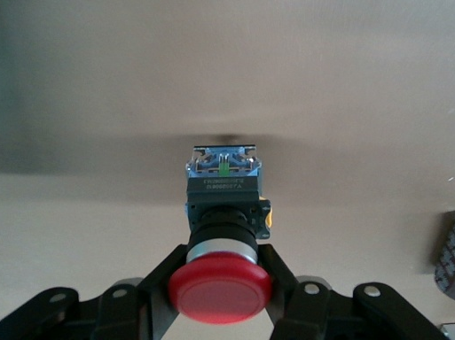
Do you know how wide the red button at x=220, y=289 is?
That'd be about 1.4 inches.
